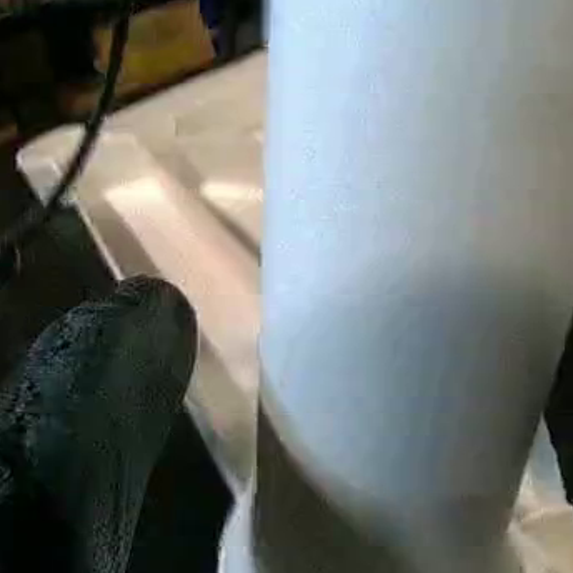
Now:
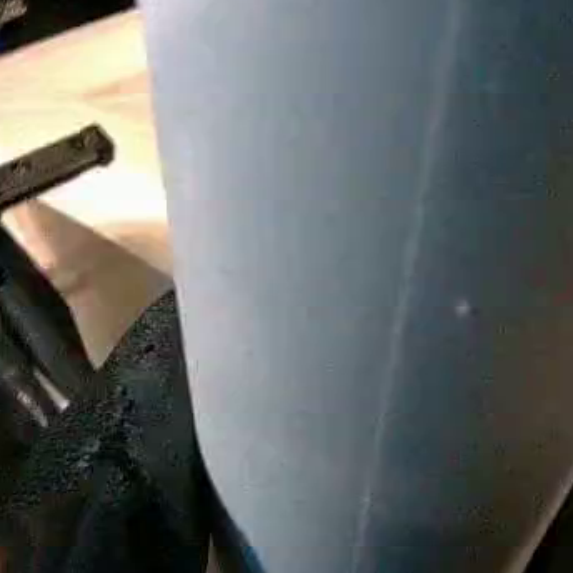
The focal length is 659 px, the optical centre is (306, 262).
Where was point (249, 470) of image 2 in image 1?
moved
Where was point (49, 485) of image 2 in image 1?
on the gripper
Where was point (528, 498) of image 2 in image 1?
on the gripper
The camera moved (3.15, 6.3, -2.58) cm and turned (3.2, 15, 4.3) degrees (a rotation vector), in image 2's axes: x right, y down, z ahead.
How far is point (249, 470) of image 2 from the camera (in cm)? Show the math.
Same point in image 1: it moved, so can't triangulate
Depth ≈ 6.6 cm
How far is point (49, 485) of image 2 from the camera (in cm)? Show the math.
Same point in image 1: it moves with the camera, so can't triangulate
Depth ≈ 6.4 cm
